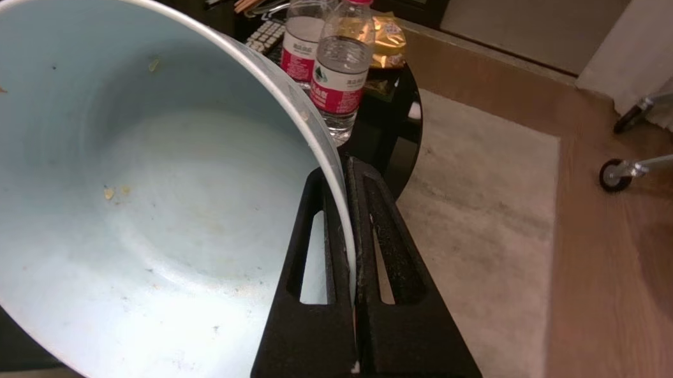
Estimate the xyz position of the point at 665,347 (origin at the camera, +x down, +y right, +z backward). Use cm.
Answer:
(35.7, 73.4, -96.6)

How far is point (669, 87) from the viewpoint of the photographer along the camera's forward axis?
57.73 inches

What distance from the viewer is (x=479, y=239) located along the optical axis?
106.5 centimetres

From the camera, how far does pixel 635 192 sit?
4.324 feet

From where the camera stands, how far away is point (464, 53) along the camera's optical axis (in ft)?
5.732

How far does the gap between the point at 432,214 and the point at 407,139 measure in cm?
53.1

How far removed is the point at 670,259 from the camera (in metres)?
1.157

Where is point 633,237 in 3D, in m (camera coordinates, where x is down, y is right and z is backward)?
(0.134, 0.814, -1.182)

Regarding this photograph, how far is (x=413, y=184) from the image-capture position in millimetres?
1160

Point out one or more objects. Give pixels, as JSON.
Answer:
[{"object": "dish", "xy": [124, 215]}]

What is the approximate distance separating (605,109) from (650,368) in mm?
1049

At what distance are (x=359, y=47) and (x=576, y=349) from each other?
2.755ft

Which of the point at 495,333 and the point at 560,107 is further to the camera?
the point at 560,107

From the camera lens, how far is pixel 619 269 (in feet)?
3.582

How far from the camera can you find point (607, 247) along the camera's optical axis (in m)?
1.135

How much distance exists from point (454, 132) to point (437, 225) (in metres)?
0.419

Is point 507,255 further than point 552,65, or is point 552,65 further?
point 552,65

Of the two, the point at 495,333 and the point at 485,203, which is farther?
the point at 485,203
